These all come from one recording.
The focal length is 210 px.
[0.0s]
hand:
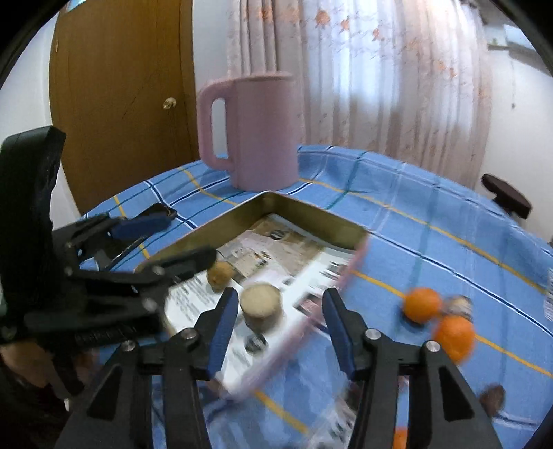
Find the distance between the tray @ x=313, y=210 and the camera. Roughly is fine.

246 millimetres

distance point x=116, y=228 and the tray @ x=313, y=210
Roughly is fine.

207 millimetres

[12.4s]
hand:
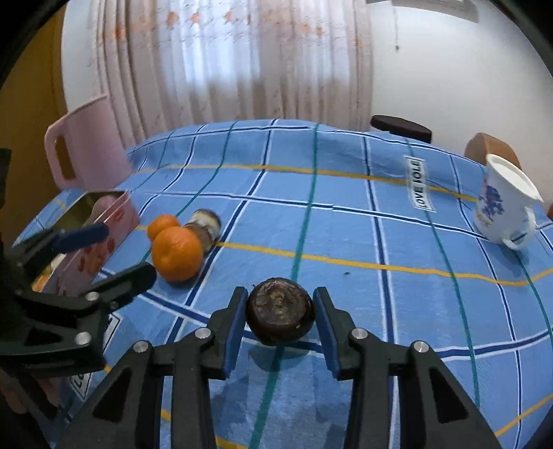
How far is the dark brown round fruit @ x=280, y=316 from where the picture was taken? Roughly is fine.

105 millimetres

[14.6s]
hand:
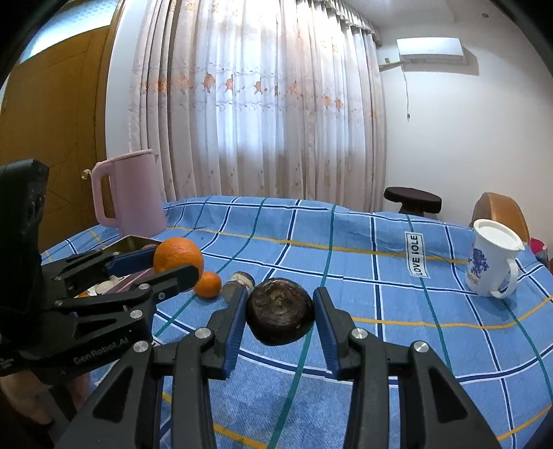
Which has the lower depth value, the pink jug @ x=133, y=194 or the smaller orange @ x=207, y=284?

the smaller orange

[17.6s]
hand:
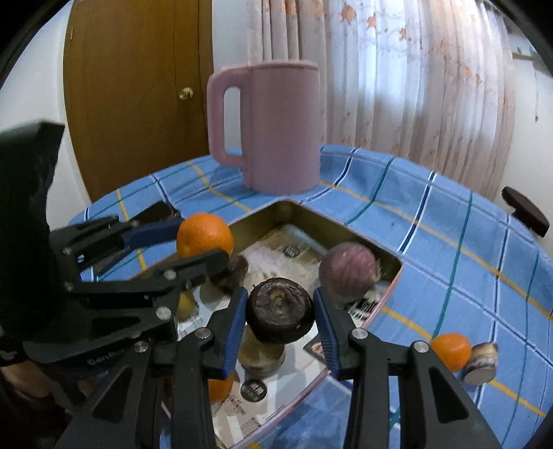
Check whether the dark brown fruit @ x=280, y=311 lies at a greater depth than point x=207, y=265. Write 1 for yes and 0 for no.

0

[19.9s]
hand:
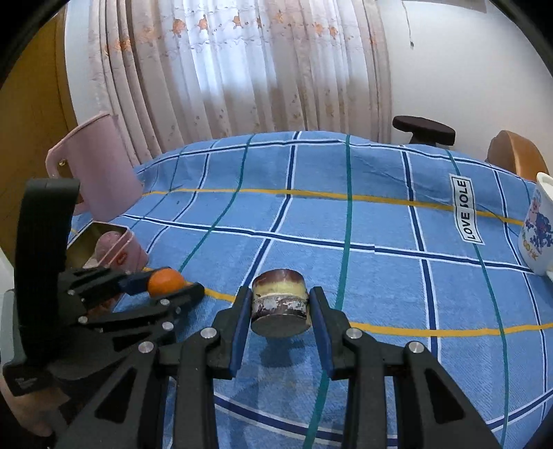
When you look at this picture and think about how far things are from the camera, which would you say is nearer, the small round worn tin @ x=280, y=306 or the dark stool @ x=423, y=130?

the small round worn tin

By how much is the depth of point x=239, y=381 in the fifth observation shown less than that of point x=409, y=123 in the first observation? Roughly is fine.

863 millimetres

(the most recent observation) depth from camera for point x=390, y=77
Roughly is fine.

1501 millimetres

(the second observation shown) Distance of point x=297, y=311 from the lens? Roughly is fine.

107 millimetres

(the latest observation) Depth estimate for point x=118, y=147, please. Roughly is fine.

310 millimetres

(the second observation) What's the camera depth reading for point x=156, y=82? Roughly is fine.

680 millimetres

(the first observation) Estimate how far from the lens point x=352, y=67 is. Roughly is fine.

793 millimetres

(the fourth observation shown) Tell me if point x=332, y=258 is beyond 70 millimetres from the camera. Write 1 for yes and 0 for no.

1

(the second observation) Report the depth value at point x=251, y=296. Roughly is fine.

112 millimetres

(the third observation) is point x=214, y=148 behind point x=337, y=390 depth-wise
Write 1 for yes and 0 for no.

1

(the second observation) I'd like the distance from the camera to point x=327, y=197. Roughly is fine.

251 millimetres

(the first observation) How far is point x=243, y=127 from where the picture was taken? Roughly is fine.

317 millimetres

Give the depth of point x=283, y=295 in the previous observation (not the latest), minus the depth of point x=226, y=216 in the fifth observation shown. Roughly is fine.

-147 millimetres

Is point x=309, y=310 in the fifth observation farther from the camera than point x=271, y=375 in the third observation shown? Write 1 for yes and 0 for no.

0

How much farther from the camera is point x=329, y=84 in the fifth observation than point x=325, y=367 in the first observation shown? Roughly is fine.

1081 millimetres

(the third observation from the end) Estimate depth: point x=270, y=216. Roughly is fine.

430 millimetres

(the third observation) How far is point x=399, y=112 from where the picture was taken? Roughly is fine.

1833 millimetres

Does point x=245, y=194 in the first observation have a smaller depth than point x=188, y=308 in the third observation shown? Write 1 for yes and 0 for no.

0

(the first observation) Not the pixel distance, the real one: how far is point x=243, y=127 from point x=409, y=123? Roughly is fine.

1206 millimetres

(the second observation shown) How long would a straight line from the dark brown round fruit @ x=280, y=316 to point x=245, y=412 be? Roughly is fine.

68 millimetres

